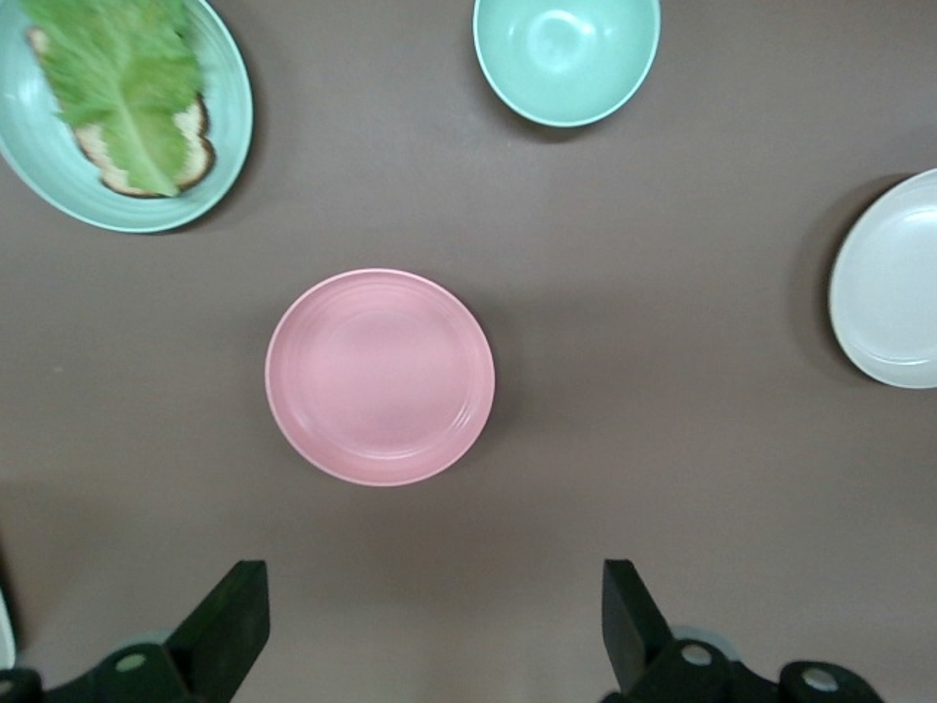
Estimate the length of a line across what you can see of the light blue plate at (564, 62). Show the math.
Actual span ≈ 12.5 cm
Opposite edges: (480, 63), (650, 63)
Span in pixels = 650 − 480 = 170 px
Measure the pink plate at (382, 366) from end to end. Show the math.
Actual span ≈ 19.7 cm
Opposite edges: (267, 377), (494, 377)
Span in pixels = 494 − 267 = 227 px
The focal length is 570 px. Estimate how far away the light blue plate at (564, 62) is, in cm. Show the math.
Depth = focal length × actual span ÷ span in pixels = 570 × 12.5 ÷ 170 = 41.9 cm
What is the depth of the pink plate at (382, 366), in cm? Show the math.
Depth = focal length × actual span ÷ span in pixels = 570 × 19.7 ÷ 227 = 49.5 cm
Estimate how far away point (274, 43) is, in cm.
44.4
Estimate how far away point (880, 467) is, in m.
0.564
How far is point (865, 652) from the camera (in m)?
0.622
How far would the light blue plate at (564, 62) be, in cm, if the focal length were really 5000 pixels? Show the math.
Depth = focal length × actual span ÷ span in pixels = 5000 × 12.5 ÷ 170 = 367.6 cm
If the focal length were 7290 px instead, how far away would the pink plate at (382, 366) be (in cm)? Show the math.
Depth = focal length × actual span ÷ span in pixels = 7290 × 19.7 ÷ 227 = 632.7 cm
